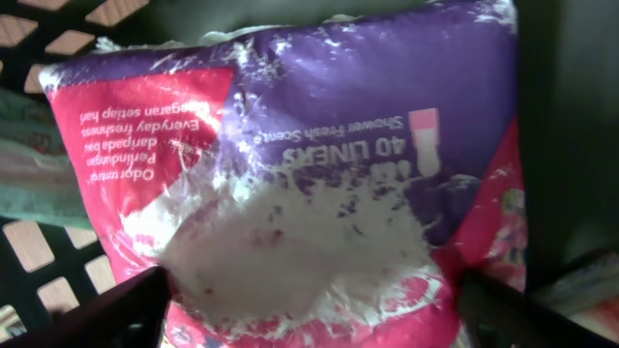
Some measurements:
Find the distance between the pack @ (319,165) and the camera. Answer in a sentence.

The camera is separated from the pack @ (319,165) by 83mm.

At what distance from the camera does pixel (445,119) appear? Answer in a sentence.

From where the picture was taken, pixel (445,119) is about 79mm away.

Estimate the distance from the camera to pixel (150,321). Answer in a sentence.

The distance between the lens and pixel (150,321) is 87mm.

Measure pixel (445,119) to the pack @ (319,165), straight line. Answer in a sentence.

In the real scene, pixel (445,119) and the pack @ (319,165) are separated by 34mm, point to point.

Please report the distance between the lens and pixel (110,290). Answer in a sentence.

The distance from the camera to pixel (110,290) comes out to 76mm.

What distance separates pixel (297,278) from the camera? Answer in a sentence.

Pixel (297,278) has a depth from the camera of 88mm.

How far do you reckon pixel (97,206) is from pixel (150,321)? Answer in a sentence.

The segment joining pixel (97,206) and pixel (150,321) has a length of 38mm.

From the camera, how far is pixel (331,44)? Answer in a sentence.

Seen from the camera, pixel (331,44) lies at a depth of 82mm.

